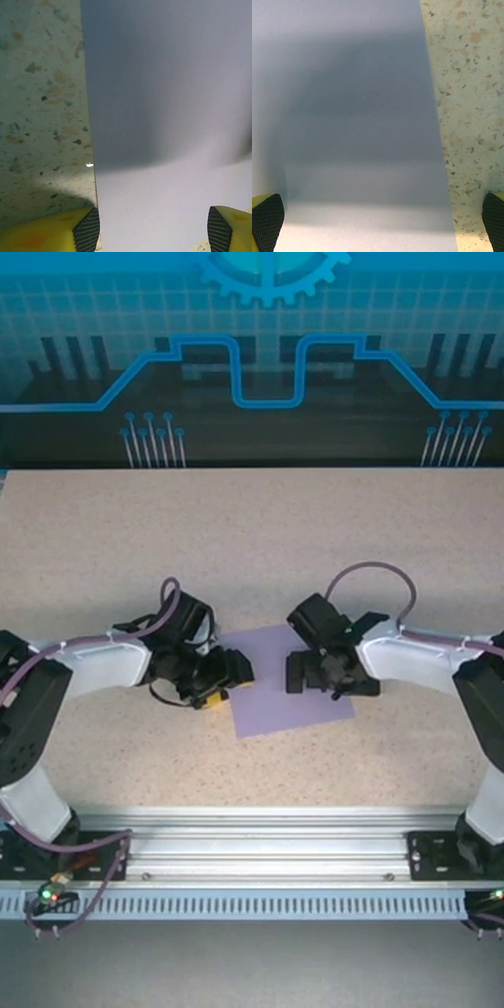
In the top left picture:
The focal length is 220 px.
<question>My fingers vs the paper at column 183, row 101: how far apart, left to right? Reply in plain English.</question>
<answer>Roughly 0.013m right for the paper at column 183, row 101.</answer>
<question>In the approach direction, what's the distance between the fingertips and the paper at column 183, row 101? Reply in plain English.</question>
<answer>The paper at column 183, row 101: 0.026m.</answer>
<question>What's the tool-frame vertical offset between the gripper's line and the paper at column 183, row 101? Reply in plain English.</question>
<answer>Go 0.042m up.</answer>
